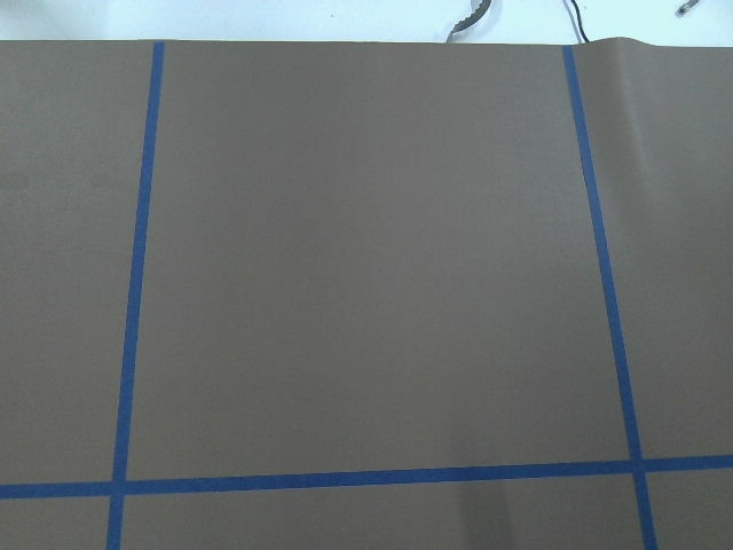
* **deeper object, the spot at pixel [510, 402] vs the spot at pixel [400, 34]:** The spot at pixel [400, 34]
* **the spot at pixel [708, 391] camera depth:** 17.3 in
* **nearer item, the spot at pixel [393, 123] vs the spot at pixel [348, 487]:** The spot at pixel [348, 487]
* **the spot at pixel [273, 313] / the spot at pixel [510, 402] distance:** 8.1 in
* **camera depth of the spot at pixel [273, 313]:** 17.3 in
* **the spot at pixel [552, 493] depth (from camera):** 16.1 in
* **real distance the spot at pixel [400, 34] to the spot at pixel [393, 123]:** 8.5 in
